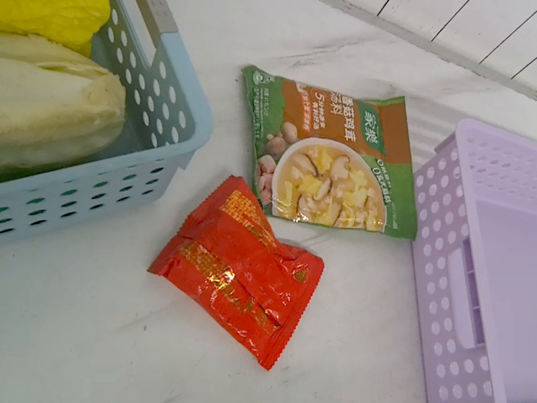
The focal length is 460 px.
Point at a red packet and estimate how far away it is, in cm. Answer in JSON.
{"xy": [251, 278], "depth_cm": 29.4}
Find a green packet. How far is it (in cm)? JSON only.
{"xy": [332, 148], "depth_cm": 36.9}
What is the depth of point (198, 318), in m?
0.292
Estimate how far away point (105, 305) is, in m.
0.268
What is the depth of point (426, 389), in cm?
35.8
